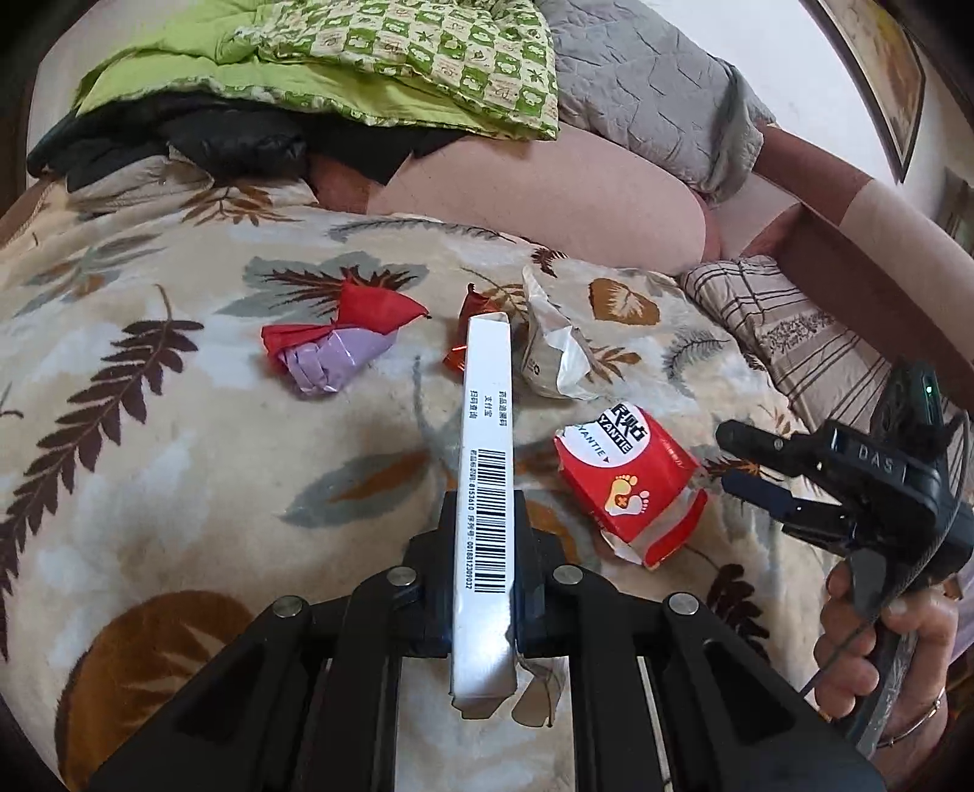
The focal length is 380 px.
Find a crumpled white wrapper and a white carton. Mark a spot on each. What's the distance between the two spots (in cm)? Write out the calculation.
Crumpled white wrapper: pixel (551, 354), depth ≈ 22.0 cm
White carton: pixel (484, 488), depth ≈ 8.8 cm
Offset in the image plane ≈ 6.4 cm
Depth offset = 22.0 - 8.8 = 13.2 cm
Total distance = sqrt(offset in the image plane^2 + depth offset^2) = sqrt(6.4^2 + 13.2^2) = 14.7 cm
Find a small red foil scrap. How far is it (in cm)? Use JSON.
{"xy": [472, 304], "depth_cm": 23.3}
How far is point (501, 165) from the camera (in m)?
0.434
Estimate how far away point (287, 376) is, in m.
0.182
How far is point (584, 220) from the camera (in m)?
0.510
